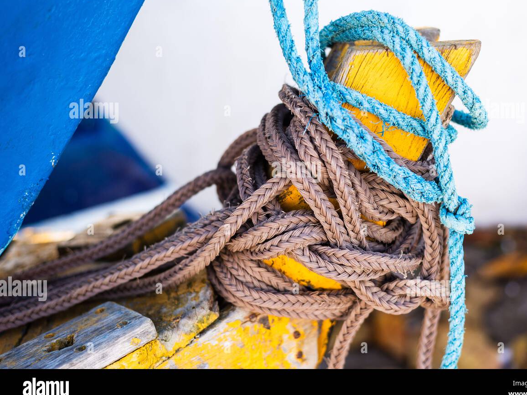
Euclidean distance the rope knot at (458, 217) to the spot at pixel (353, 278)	121 millimetres
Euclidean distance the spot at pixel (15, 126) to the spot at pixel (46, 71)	62 millimetres
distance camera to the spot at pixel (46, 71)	589 millimetres
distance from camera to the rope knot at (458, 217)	600 millimetres
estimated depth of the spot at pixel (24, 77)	580 millimetres
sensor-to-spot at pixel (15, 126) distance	589 millimetres
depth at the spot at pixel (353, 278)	615 millimetres
